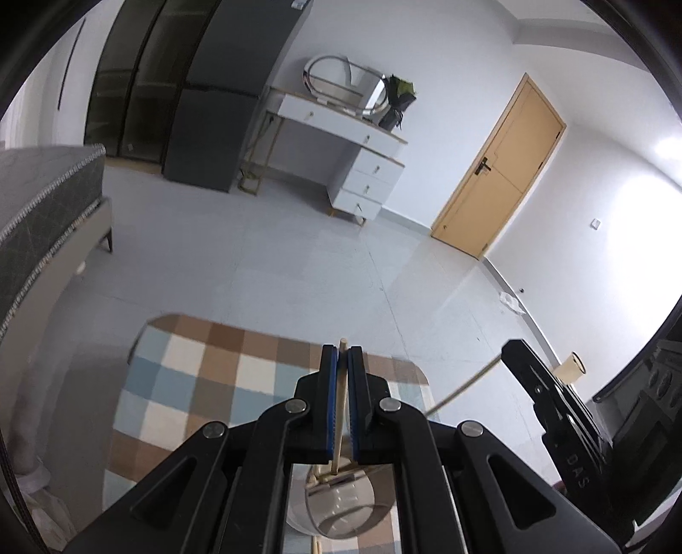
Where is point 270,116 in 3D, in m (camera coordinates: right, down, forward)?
(-0.502, -1.266, 1.566)

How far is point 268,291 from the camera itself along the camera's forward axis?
1.05m

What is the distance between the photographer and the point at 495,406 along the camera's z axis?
1119 mm

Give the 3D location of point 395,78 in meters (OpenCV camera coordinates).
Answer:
(0.396, -1.502, 1.382)

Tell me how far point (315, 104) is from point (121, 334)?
1.45 meters

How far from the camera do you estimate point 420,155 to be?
6.523 feet

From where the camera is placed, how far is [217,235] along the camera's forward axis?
3.780ft

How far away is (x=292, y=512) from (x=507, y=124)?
2.94 m

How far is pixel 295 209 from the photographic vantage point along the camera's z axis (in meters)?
1.70

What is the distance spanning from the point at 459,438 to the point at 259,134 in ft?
6.73

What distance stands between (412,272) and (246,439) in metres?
1.81

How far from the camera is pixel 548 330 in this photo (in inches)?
79.14

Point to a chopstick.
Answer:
(339, 422)

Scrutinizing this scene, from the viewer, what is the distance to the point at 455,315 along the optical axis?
1.60 meters

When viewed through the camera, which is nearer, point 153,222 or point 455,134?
point 153,222

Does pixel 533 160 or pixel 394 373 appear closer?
pixel 394 373

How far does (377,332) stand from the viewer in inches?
45.87

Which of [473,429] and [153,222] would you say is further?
[153,222]
